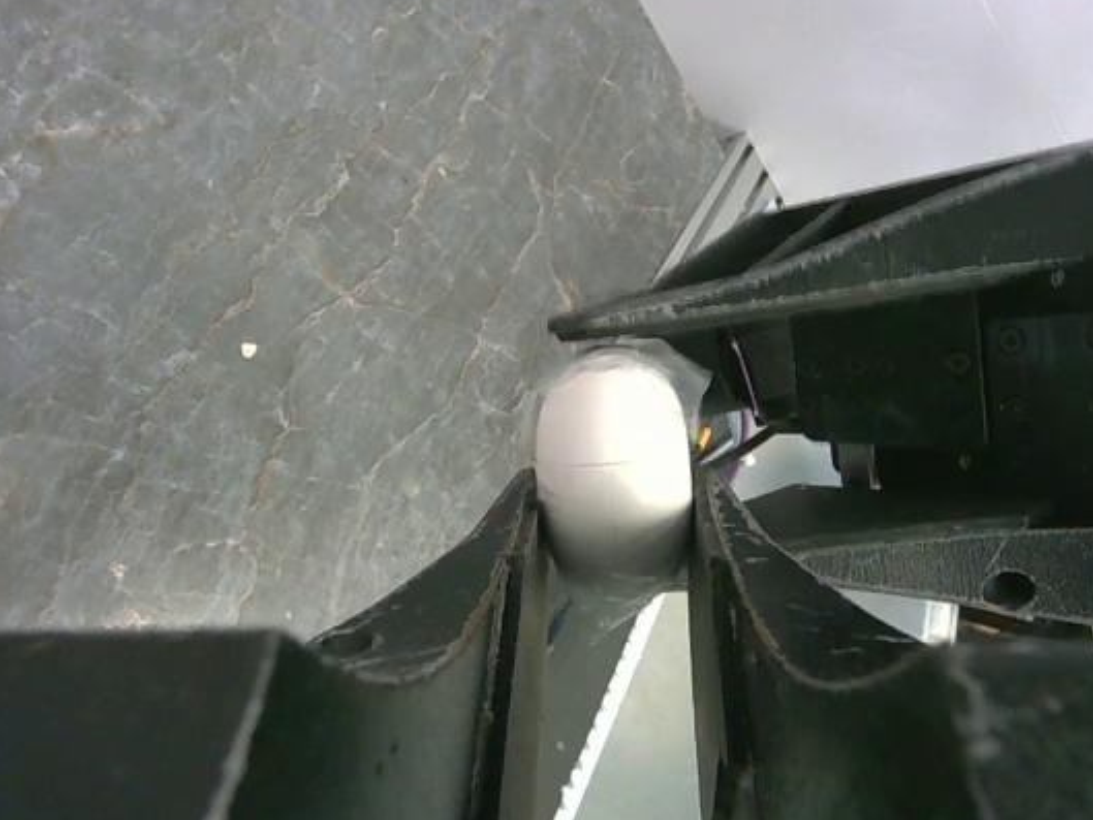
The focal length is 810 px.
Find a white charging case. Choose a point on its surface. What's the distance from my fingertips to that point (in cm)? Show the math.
Where the fingertips would meet: pixel (622, 483), depth ~ 14.9 cm
White charging case: pixel (612, 461), depth ~ 11.8 cm
Forward = object depth - fingertip depth = 11.8 - 14.9 = -3.1 cm
Right of the fingertips ~ -0.1 cm
Down from the fingertips ~ -0.7 cm
Straight-line distance = sqrt(forward**2 + right**2 + down**2) = sqrt((-3.1)**2 + (-0.1)**2 + (-0.7)**2) = 3.2 cm
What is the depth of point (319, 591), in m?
0.337
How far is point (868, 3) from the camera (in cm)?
63.4
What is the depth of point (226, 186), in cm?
34.1
